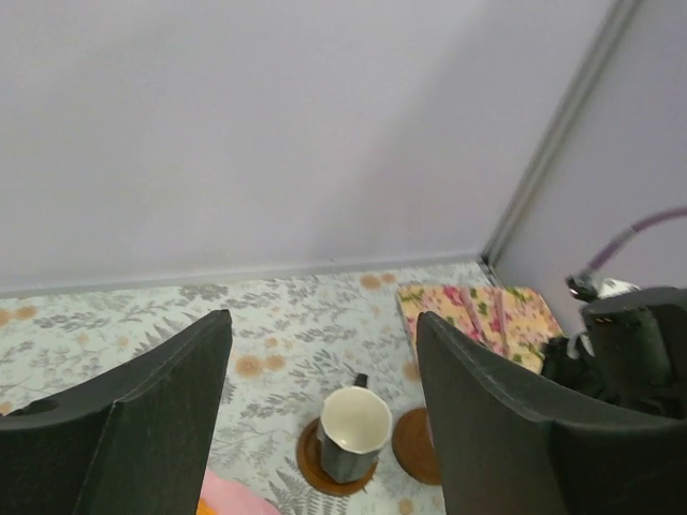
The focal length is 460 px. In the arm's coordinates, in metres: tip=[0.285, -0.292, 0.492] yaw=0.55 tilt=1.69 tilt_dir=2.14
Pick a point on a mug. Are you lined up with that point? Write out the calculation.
Mug: pixel (356, 415)
Going straight down, the gripper lands: below the image
Error right in the image ≈ 0.097 m
Error up in the image ≈ 0.177 m
Image right, in the arm's axes = (cos(yaw), sin(yaw)) = (cos(0.55), sin(0.55)) = (0.853, 0.523)
Image up, in the arm's axes = (-sin(yaw), cos(yaw)) = (-0.523, 0.853)
Move = error right * image right + error up * image up = 0.097 * (0.853, 0.523) + 0.177 * (-0.523, 0.853) = (-0.010, 0.202) m
Target = tip + move = (0.285, -0.292) + (-0.010, 0.202) = (0.275, -0.090) m
Distance to move = sqrt((-0.010)^2 + 0.202^2) = 0.202 m
Lined up (within 0.02 m)? 0.202 >= 0.02, so no
